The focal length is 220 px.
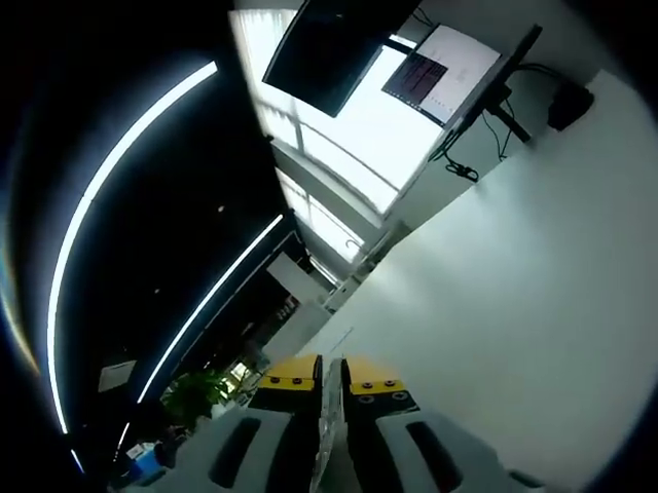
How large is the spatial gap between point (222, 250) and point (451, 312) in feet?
12.647

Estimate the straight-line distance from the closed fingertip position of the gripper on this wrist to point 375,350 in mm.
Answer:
158

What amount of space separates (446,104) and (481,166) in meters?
0.774

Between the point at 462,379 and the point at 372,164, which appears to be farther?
the point at 372,164

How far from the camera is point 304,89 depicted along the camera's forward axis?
1.840 ft

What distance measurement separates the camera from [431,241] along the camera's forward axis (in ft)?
1.509

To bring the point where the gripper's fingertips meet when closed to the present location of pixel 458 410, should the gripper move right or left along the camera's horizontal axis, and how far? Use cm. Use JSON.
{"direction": "right", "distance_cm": 5.3}

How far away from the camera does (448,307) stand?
191 millimetres

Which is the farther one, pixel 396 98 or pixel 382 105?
pixel 382 105

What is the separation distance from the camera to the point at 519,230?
15.6cm

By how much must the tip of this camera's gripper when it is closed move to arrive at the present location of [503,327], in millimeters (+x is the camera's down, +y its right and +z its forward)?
(-9, 92, -22)

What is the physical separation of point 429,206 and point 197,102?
96.10 inches

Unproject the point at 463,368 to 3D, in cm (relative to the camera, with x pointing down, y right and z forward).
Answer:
(7.4, 7.8, 11.1)

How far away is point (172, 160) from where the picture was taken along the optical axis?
1645mm

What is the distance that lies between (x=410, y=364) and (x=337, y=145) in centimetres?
194.3

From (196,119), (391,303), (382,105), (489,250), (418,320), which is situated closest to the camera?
(489,250)

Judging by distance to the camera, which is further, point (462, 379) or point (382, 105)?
point (382, 105)

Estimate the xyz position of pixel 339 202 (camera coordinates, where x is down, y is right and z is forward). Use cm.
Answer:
(-59.0, -2.5, 247.2)

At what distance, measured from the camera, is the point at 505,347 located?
0.300 feet

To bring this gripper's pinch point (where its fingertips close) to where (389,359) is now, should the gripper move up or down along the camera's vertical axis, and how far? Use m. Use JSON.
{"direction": "down", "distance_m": 0.059}

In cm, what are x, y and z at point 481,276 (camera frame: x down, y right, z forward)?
(2.2, 13.2, 17.6)

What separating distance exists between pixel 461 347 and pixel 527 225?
129 mm

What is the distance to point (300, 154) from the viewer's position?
237.9 centimetres

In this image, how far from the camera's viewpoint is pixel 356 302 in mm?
737

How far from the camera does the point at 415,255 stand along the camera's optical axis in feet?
1.648

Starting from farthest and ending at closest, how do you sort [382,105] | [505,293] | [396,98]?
[382,105] → [396,98] → [505,293]

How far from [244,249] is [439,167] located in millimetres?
3673
